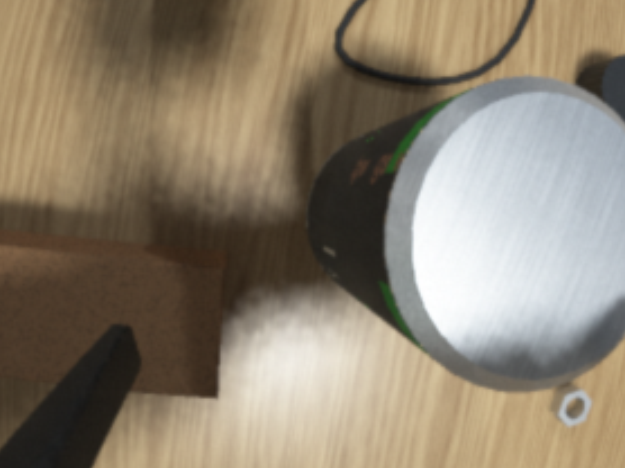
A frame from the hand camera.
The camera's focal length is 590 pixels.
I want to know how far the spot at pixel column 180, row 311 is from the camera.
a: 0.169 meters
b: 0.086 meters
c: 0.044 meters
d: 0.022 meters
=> a
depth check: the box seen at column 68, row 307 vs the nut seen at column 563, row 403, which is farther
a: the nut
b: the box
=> a
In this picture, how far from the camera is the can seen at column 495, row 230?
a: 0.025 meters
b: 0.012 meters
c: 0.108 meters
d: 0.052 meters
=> c
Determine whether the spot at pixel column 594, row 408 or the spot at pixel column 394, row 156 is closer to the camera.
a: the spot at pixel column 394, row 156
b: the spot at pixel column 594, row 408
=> a
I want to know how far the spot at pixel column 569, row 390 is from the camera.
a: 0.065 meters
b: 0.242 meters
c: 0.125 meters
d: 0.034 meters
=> b
